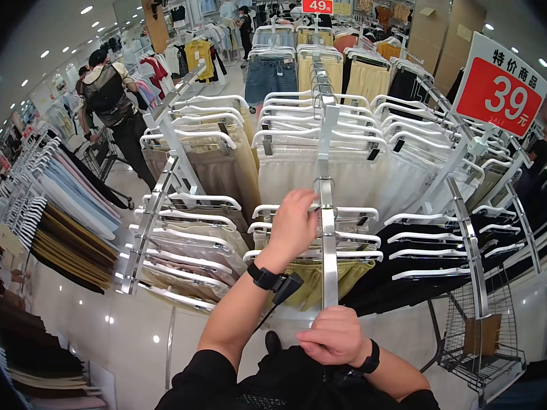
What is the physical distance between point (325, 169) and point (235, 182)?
1.018 ft

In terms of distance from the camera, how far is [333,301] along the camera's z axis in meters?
0.313

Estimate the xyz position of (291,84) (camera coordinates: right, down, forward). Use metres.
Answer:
(0.137, -0.977, 1.502)

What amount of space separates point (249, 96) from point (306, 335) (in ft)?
5.822

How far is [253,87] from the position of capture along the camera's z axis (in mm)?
1567

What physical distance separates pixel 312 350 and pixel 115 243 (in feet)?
6.519

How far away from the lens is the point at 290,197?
1.413 feet

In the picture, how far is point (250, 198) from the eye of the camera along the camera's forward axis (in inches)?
29.92

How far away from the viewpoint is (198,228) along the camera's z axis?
0.623 meters

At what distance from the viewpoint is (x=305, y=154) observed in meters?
0.543

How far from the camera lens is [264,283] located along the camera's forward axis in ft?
1.192

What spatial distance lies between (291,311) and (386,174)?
1.186 metres

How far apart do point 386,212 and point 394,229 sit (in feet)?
0.811

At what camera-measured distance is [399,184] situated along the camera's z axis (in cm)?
62.0

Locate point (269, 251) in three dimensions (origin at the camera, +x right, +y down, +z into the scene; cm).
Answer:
(-0.7, 8.6, 38.6)

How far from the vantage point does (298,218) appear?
1.261 feet

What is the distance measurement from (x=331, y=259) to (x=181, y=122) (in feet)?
1.840

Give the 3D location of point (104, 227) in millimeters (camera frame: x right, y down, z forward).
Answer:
(-1507, 184, 1414)
